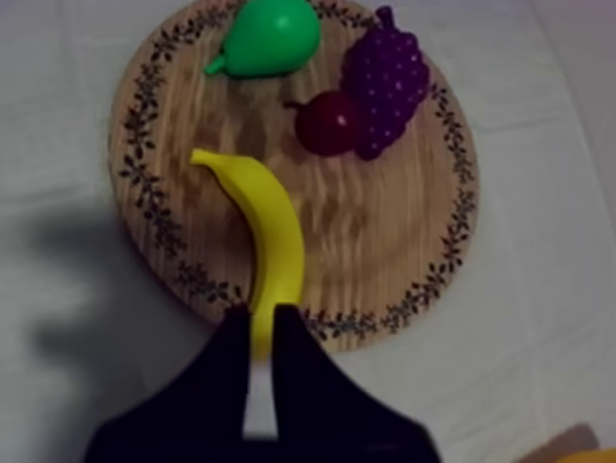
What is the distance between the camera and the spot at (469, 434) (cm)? Looks like 37.2 centimetres.
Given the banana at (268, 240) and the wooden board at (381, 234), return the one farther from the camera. That's the wooden board.
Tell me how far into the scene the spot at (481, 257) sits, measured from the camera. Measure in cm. 40.3 centimetres.
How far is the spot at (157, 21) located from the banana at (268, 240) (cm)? Looks like 19.5 centimetres.
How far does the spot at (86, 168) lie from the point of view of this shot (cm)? I'd estimate 29.8 centimetres.
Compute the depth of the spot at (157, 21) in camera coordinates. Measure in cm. About 33.3 centimetres from the camera.
